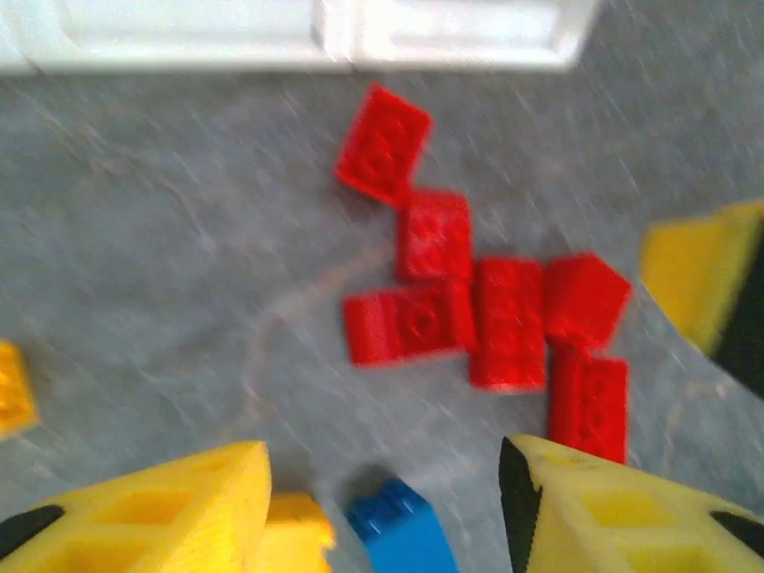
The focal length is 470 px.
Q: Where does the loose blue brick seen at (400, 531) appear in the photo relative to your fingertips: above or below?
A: below
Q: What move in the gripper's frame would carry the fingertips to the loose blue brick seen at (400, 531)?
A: right: 0.8 cm, down: 9.9 cm, forward: 5.8 cm
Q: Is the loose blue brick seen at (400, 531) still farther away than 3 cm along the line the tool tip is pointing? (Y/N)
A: Y
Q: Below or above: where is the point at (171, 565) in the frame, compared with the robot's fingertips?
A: below
